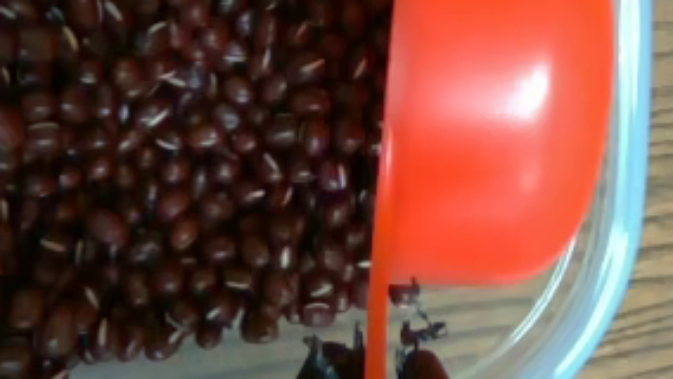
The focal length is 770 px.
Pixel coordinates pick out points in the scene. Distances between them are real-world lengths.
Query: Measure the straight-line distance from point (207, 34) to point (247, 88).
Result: My estimate is 1.2 cm.
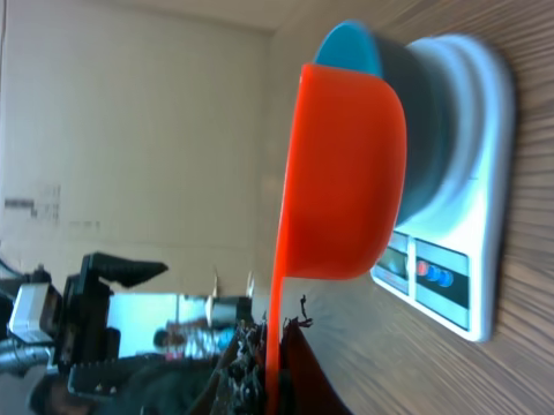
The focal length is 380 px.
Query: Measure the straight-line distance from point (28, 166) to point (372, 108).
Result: My estimate is 106.5 cm.
